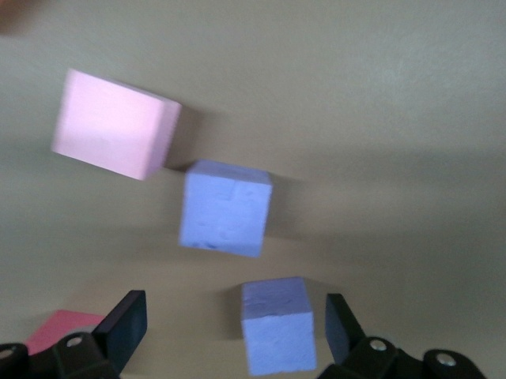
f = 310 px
Looking at this photo, which direction (right or left) should the gripper shift to line up with the purple foam cube located at (277, 316)?
=> Right.
The purple foam cube located at (277, 316) stays put; if you carried the pink block located at (116, 126) there, would you move it right or left across the image?
=> Right.
Which direction in the image, down or up, should the pink block located at (116, 126) be moved toward the purple foam cube located at (277, 316)?
=> Down.
Does a 0.08 m forward stroke of the gripper carry the fingertips past the pink block located at (116, 126)? Yes or no?
=> Yes.
